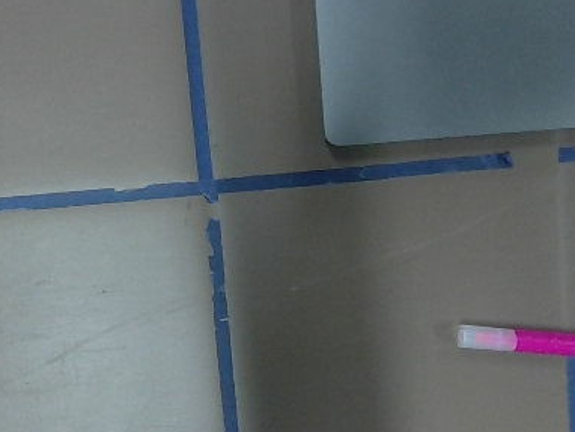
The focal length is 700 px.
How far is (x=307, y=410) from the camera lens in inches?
19.40

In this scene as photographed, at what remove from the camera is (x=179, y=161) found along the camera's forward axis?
471 millimetres

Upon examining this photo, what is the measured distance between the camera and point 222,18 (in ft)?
1.53

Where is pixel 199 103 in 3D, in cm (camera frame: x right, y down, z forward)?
(-6.0, -7.6, 47.0)

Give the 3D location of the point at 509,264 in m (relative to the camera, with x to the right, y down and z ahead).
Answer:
(0.152, 0.033, 0.500)

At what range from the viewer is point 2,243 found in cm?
46.3

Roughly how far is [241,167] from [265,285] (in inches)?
3.26

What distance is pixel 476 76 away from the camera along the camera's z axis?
1.577 feet

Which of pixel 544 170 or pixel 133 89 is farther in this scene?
pixel 544 170

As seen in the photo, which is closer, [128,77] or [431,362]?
[128,77]

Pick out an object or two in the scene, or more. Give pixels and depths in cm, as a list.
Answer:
- pen (557, 342): 49.7 cm

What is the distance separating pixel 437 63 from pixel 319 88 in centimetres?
7.8

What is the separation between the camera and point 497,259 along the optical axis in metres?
0.50

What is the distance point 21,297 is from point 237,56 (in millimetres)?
221

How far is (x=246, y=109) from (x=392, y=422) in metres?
0.24

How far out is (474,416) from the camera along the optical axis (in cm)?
50.5

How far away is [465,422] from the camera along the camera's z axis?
1.656 ft
